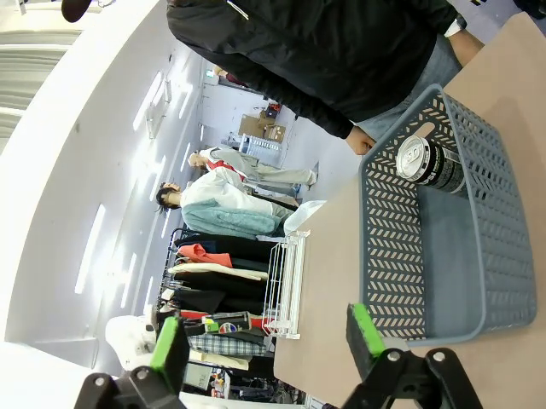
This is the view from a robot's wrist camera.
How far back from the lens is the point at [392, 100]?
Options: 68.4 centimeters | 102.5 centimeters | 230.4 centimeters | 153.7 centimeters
68.4 centimeters

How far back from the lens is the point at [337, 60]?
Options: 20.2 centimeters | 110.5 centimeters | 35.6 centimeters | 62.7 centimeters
62.7 centimeters

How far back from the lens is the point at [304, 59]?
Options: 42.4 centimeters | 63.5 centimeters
63.5 centimeters

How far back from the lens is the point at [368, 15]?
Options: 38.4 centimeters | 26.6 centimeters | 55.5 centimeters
55.5 centimeters

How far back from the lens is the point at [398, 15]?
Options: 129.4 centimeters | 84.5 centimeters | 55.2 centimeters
55.2 centimeters

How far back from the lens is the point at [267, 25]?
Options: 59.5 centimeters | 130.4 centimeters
59.5 centimeters

